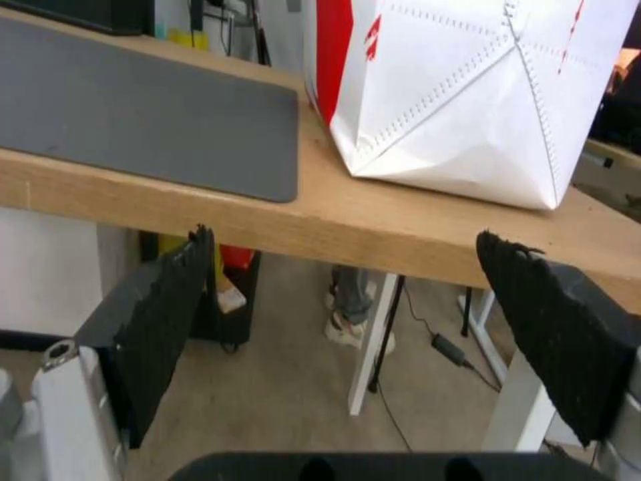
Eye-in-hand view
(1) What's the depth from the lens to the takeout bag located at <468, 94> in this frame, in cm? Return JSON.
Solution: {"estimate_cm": 23.9}
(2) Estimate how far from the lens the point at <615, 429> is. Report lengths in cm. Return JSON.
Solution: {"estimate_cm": 7.6}
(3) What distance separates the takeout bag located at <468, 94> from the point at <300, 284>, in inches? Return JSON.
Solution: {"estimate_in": 51.6}
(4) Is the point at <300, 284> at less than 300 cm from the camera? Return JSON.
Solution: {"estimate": true}
